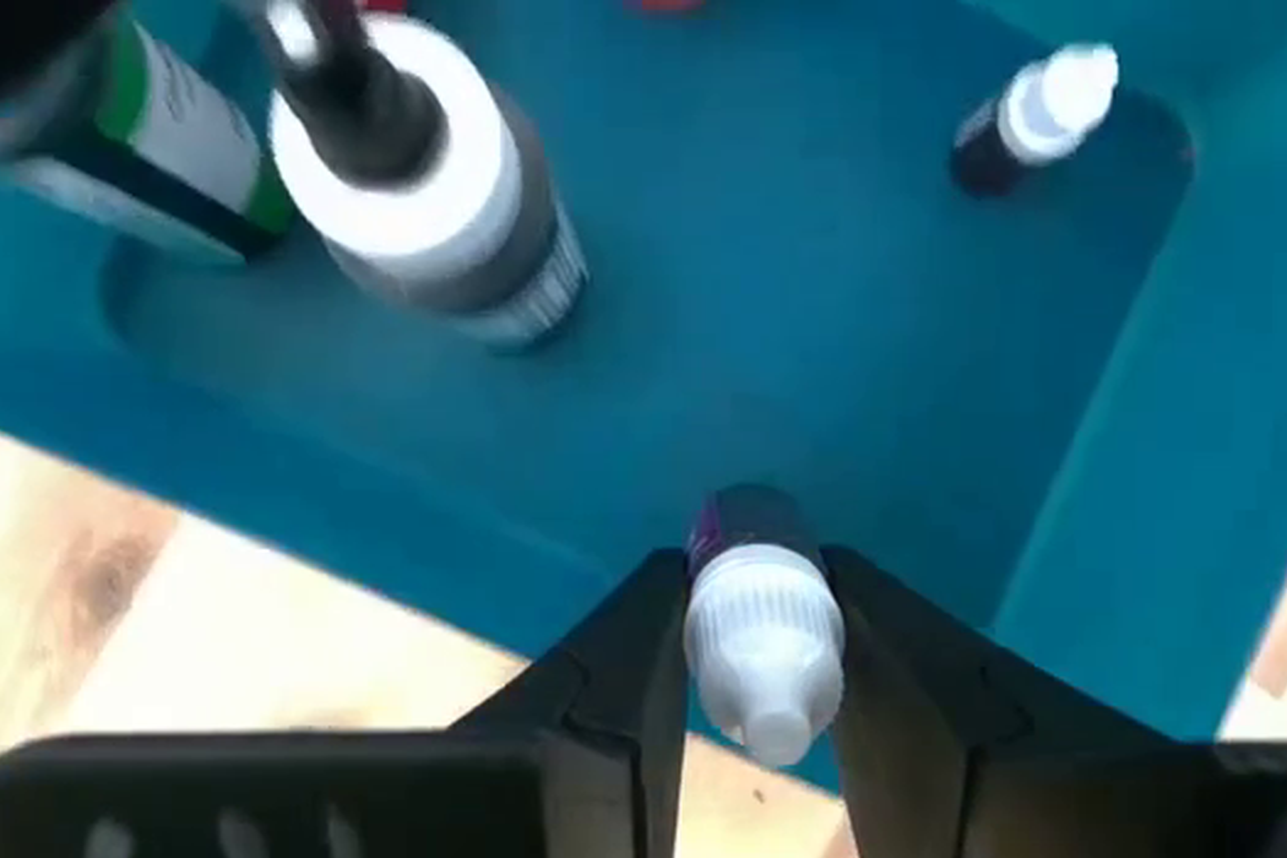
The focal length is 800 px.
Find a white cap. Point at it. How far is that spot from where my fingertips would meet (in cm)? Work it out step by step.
Where the fingertips would meet: at (761, 588), depth: about 11.0 cm
White cap: at (1060, 94), depth: about 16.6 cm
Ahead = object depth - fingertip depth = 16.6 - 11.0 = 5.6 cm
Right of the fingertips: about 6.9 cm
Down from the fingertips: about -9.4 cm
Distance = sqrt(ahead^2 + right^2 + down^2) = sqrt(5.6^2 + 6.9^2 + (-9.4)^2) = 12.9 cm
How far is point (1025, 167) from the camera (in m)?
0.186
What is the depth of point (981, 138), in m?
0.187
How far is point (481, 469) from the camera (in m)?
0.195
